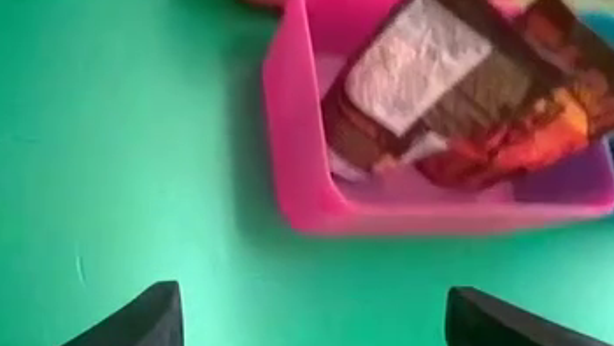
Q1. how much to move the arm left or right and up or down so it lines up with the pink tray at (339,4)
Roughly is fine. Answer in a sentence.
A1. Aiming the tool tip at the pink tray at (339,4) without moving forward requires 24 mm right and 52 mm up.

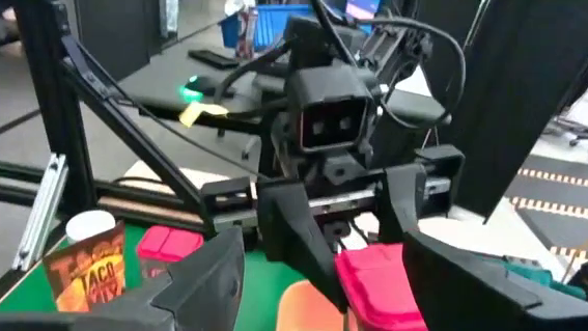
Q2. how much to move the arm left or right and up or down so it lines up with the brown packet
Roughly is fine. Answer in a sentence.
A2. Aiming the tool tip at the brown packet without moving forward requires 214 mm left and 130 mm down.

